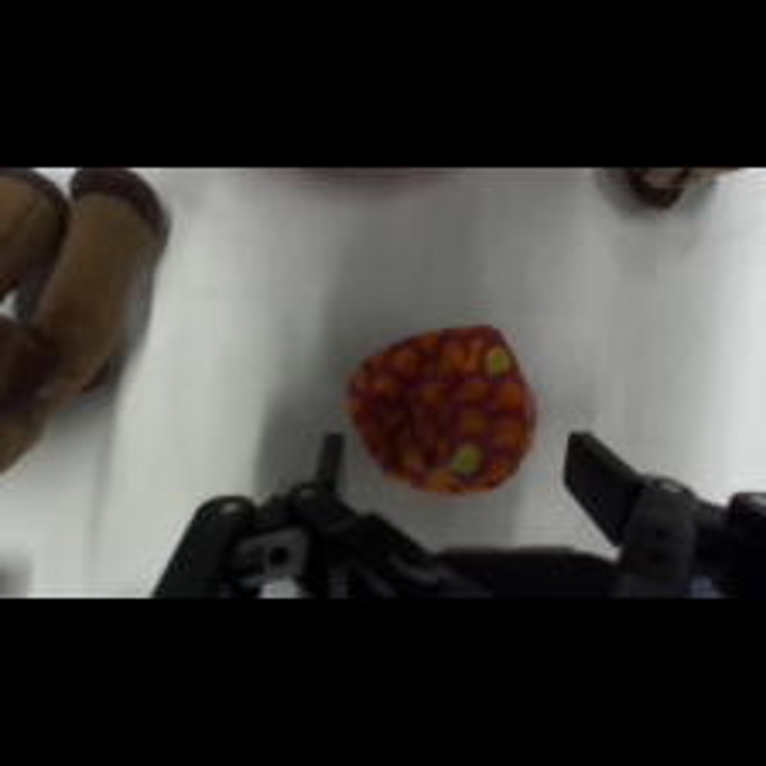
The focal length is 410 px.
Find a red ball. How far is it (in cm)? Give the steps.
Pixel: (446, 412)
Endpoints: (368, 450), (521, 380)
Span in the image = sqrt((521 - 368)**2 + (450 - 380)**2) = 168 px
True span ~ 6.4 cm
Depth = focal length * true span / span in the image = 410 * 6.4 / 168 = 15.6 cm
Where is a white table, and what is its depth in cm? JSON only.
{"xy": [258, 343], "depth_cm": 19.0}
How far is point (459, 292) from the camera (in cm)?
19.7
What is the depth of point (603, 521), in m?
0.127
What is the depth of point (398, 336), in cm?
19.6
